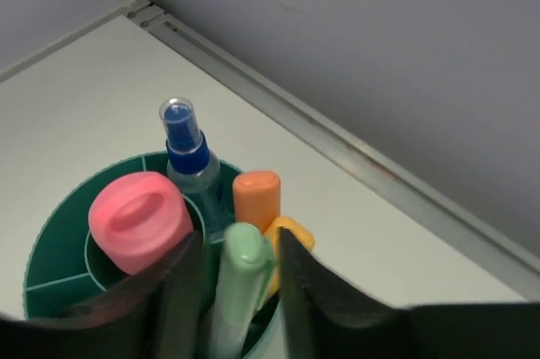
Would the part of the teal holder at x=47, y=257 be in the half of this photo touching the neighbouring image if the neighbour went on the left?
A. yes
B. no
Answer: A
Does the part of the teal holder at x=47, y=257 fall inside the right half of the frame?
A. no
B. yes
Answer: A
